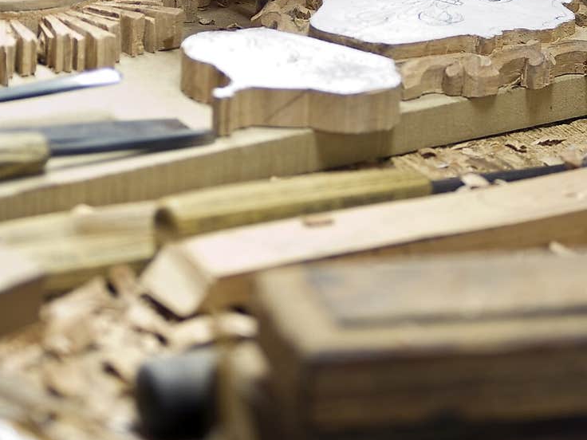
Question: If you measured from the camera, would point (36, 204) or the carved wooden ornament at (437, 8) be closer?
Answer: Point (36, 204).

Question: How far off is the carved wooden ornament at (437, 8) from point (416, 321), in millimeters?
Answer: 288 mm.

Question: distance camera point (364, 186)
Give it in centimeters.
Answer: 79.2 cm.

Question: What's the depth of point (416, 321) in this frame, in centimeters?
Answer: 64.9 cm.

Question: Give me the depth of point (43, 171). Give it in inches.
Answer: 30.7 in.

